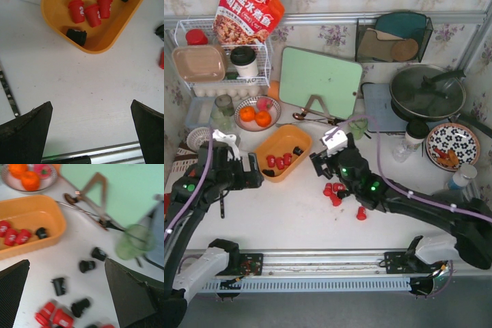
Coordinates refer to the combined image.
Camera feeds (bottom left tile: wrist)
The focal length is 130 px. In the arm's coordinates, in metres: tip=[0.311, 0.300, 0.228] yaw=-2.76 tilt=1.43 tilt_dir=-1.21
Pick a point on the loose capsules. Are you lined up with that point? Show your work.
Loose capsules: pixel (59, 286)
Going straight down, the gripper lands at: (56, 299)
Offset right in the image ≈ 0.006 m
Offset up in the image ≈ 0.026 m
Image right, in the arm's axes = (cos(yaw), sin(yaw)) = (cos(-2.76), sin(-2.76)) = (-0.928, -0.372)
Image up, in the arm's axes = (-sin(yaw), cos(yaw)) = (0.372, -0.928)
Move = offset right × image right + offset up × image up = 0.006 × (-0.928, -0.372) + 0.026 × (0.372, -0.928) = (0.004, -0.026) m
New position = tip + move = (0.311, 0.300) + (0.004, -0.026) = (0.315, 0.274) m
Distance to move = √(0.004² + (-0.026)²) = 0.026 m
Lined up (within 0.02 m)? 0.026 ≥ 0.02, so no
